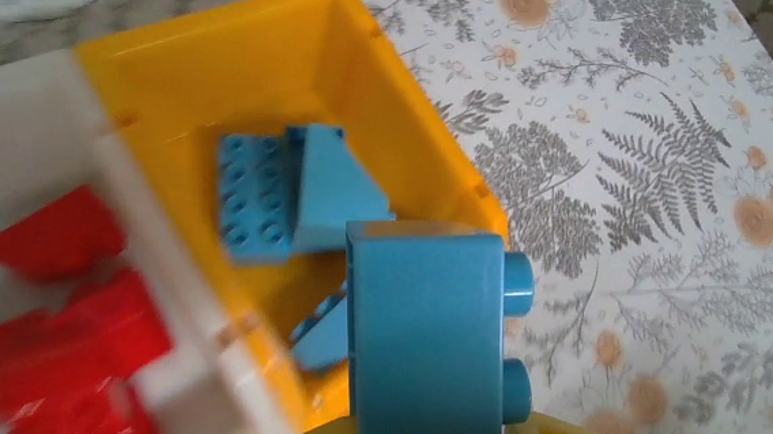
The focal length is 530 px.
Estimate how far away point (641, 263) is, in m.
0.351
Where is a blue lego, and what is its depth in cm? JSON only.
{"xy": [433, 286], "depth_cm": 6.7}
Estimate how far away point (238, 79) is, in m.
0.259
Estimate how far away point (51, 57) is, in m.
0.193
